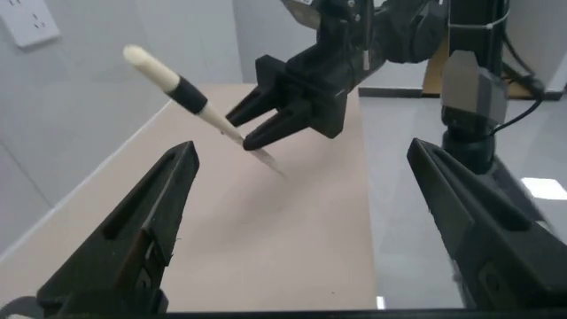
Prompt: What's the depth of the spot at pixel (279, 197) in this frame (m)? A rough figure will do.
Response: It's 0.55m away.

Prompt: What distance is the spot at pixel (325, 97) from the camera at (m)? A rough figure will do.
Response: Looks like 0.28m.

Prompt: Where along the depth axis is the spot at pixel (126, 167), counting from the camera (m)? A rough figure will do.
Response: 0.61m or so.

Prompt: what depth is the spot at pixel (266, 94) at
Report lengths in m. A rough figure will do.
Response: Close to 0.31m.

